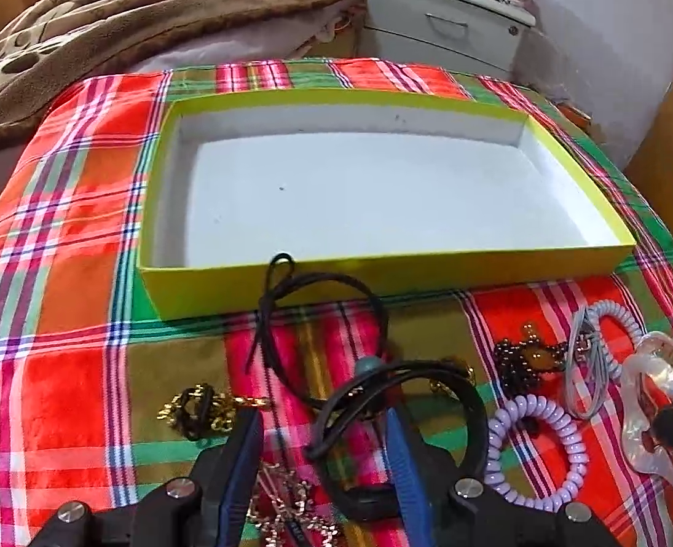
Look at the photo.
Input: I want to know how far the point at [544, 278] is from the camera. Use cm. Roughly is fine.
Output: 19 centimetres
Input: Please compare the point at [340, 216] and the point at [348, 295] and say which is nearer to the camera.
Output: The point at [348, 295]
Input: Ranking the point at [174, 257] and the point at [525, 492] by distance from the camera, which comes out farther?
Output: The point at [174, 257]
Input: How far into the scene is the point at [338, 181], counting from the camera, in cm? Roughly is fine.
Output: 22 centimetres
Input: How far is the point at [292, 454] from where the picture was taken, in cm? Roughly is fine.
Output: 12 centimetres
